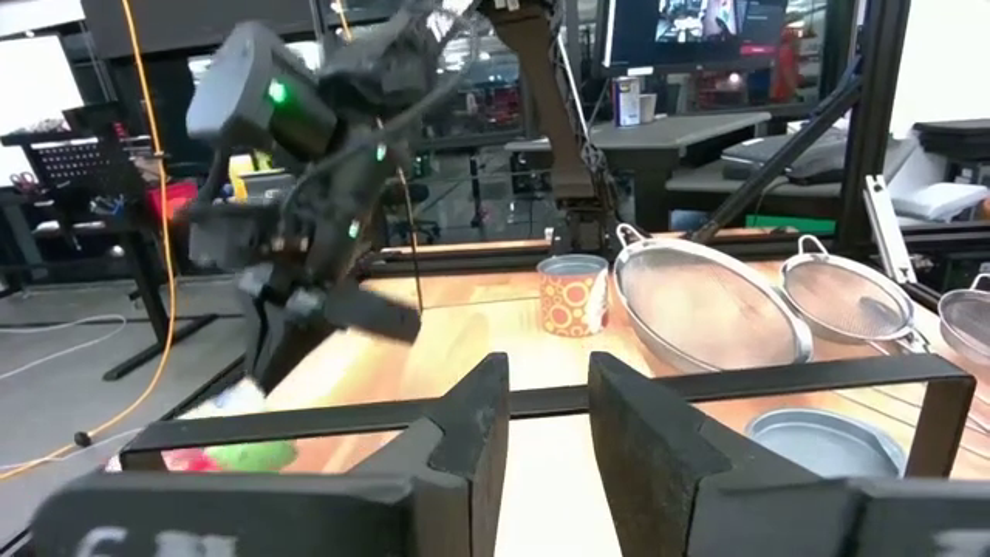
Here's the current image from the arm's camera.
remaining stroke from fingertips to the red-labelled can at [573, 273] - 33.1 cm
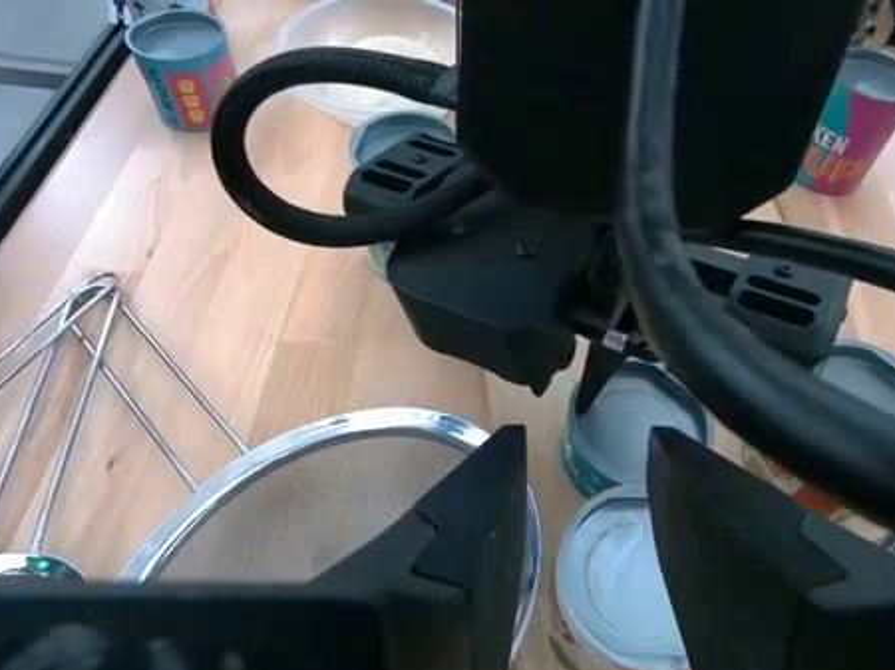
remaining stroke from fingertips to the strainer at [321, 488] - 17.4 cm
